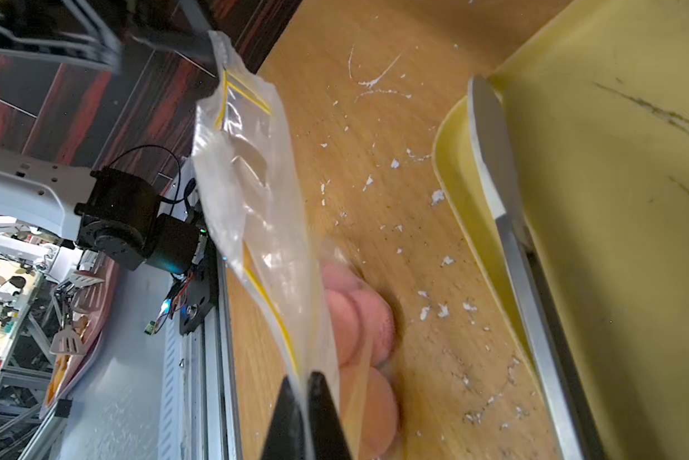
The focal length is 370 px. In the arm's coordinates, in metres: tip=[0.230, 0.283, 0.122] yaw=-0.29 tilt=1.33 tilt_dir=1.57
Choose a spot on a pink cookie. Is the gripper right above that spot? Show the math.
Pink cookie: pixel (376, 316)
Spot straight below the gripper: (514, 450)
Error right in the image ≈ -0.050 m
Error up in the image ≈ 0.064 m
Image right, in the arm's axes = (cos(yaw), sin(yaw)) = (cos(-0.29), sin(-0.29)) = (0.958, -0.286)
Image up, in the arm's axes = (-sin(yaw), cos(yaw)) = (0.286, 0.958)
Move = error right × image right + error up × image up = -0.050 × (0.958, -0.286) + 0.064 × (0.286, 0.958) = (-0.030, 0.076) m
Goal = tip + move = (0.230, 0.283) + (-0.030, 0.076) = (0.200, 0.359) m
Length of the move = √((-0.030)² + 0.076²) = 0.082 m
Lined up (within 0.02 m)? 0.082 ≥ 0.02, so no
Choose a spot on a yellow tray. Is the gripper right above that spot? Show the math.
Yellow tray: pixel (663, 93)
Spot straight below the gripper: (514, 450)
Error right in the image ≈ 0.107 m
Error up in the image ≈ 0.105 m
Image right, in the arm's axes = (cos(yaw), sin(yaw)) = (cos(-0.29), sin(-0.29)) = (0.958, -0.286)
Image up, in the arm's axes = (-sin(yaw), cos(yaw)) = (0.286, 0.958)
Move = error right × image right + error up × image up = 0.107 × (0.958, -0.286) + 0.105 × (0.286, 0.958) = (0.133, 0.070) m
Goal = tip + move = (0.230, 0.283) + (0.133, 0.070) = (0.363, 0.353) m
Length of the move = √(0.133² + 0.070²) = 0.150 m
Lined up (within 0.02 m)? 0.150 ≥ 0.02, so no
